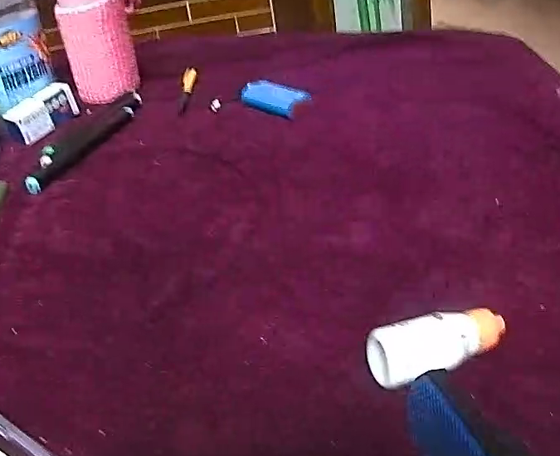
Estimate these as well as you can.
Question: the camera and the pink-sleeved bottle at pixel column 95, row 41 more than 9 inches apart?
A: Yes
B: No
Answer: A

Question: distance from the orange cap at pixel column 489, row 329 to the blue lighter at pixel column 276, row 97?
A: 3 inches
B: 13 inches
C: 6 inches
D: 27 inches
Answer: B

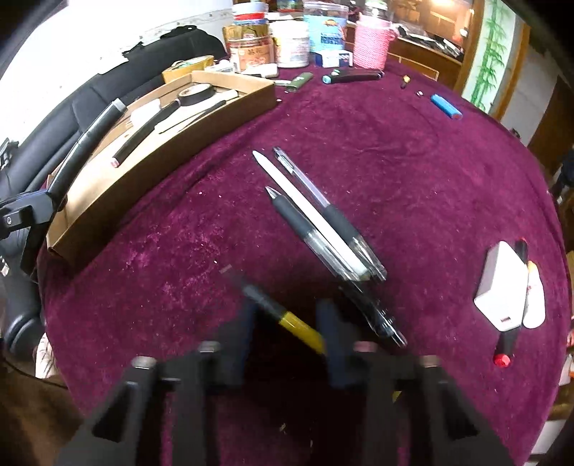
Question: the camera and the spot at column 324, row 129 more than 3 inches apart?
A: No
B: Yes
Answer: B

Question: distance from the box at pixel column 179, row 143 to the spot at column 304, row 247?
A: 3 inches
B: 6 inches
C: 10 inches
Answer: B

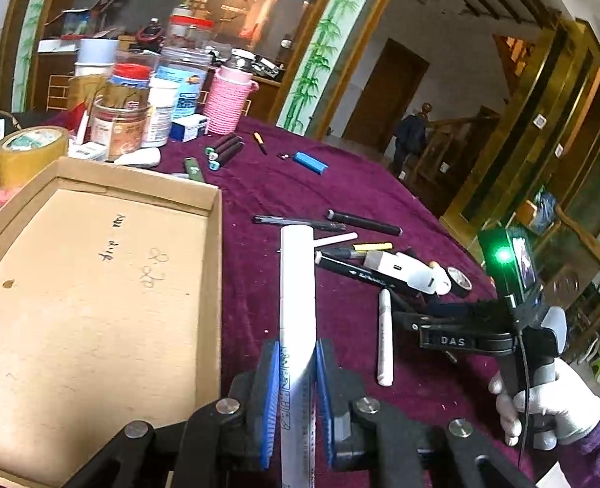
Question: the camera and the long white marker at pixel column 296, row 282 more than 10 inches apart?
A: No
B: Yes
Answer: A

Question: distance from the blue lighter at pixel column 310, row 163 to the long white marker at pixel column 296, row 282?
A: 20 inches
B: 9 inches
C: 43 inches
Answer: A

